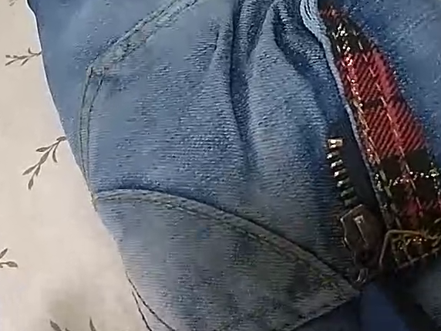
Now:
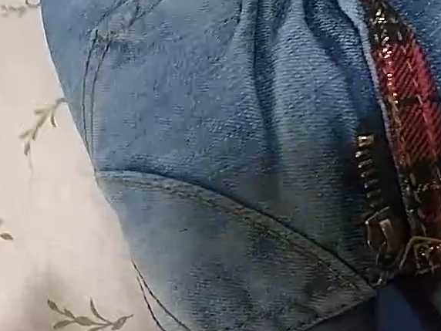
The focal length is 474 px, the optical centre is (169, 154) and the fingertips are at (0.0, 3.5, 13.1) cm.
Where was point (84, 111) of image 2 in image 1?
[81, 140]
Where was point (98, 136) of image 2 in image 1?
[93, 161]
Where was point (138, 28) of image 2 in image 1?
[128, 62]
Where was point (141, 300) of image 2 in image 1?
[135, 312]
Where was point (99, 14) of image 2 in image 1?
[93, 53]
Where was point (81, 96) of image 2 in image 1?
[78, 127]
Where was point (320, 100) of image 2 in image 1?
[291, 110]
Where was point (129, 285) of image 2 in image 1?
[125, 303]
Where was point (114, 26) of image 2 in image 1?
[107, 62]
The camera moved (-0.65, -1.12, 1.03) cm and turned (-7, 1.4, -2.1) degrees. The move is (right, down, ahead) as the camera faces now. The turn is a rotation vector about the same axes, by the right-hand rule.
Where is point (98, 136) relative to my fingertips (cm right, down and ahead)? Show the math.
Same point in image 1: (93, 161)
Lens distortion: small
Without the rotation = (93, 161) rotated by (7, -1.4, 2.1) degrees = (81, 100)
Disparity in y = 100 - 136 = -36 px
Pixels from centre = 100 - 154 = -54 px
Depth = (focal length × move down - pixels from centre × move ahead) / disparity = (474 × (-1.12) - (-54) × 1.03) / (-36) = (-530.88 - (-55.62)) / (-36) = -475.26 / (-36) = 13.2 cm
Right of the camera = (x - centre x) × depth / focal length = (98 - 169) × 13.2 / 474 = -2.0 cm
Down from the camera = (y - centre y) × depth / focal length = (136 - 154) × 13.2 / 474 = -0.5 cm
From the fingertips = (right, down, depth) - fingertips = (-2.0, -0.5, 13.2) - (0.0, 3.5, 13.1) = (-2.0, -4.0, 0.1) cm
Between the fingers? no
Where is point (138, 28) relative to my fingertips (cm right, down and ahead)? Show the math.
Same point in image 1: (128, 62)
Lens distortion: too large to triangulate
Estimated depth ≈ 14.1 cm
Right of the camera = (x - centre x) × depth / focal length = (138 - 169) × 14.1 / 474 = -0.9 cm
Down from the camera = (y - centre y) × depth / focal length = (28 - 154) × 14.1 / 474 = -3.7 cm
From the fingertips = (right, down, depth) - fingertips = (-0.9, -3.7, 14.1) - (0.0, 3.5, 13.1) = (-0.9, -7.2, 1.0) cm
Between the fingers? no
